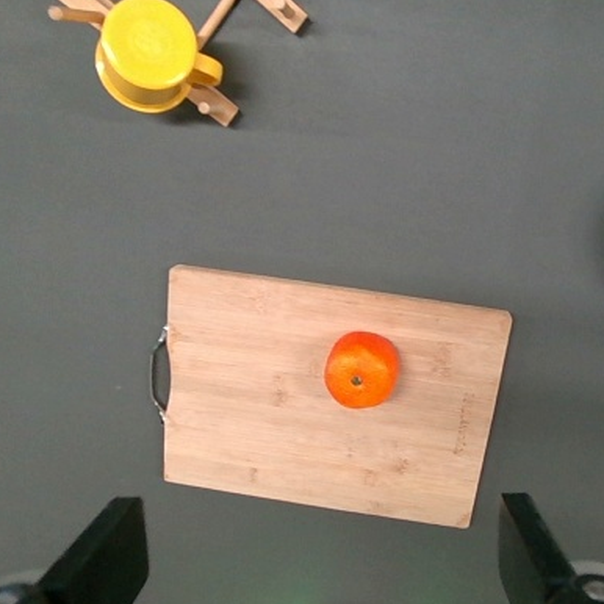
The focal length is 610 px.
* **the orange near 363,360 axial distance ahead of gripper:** 37 centimeters
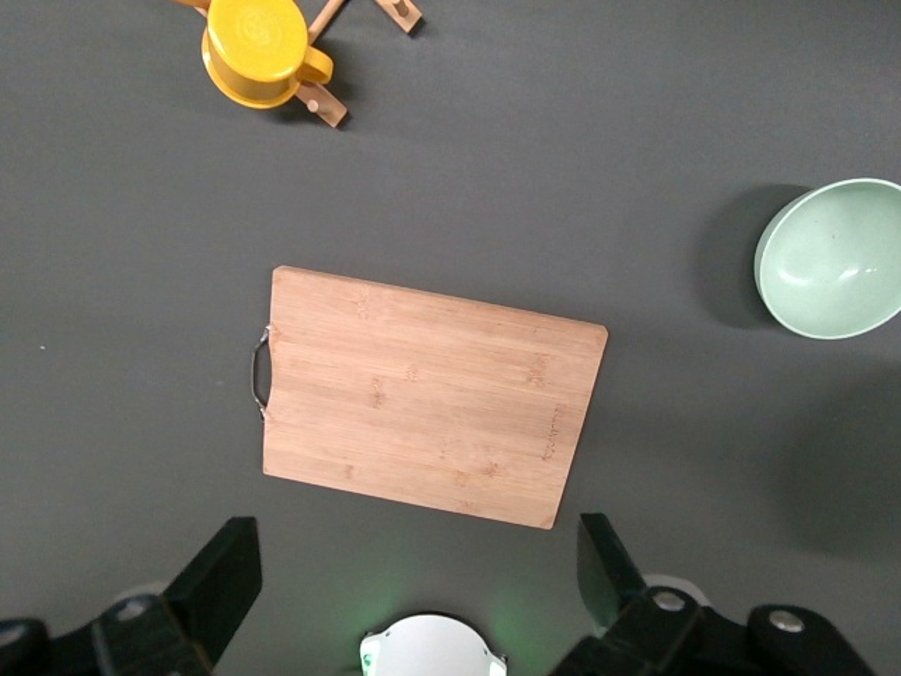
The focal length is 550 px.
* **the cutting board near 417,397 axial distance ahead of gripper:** 40 centimeters
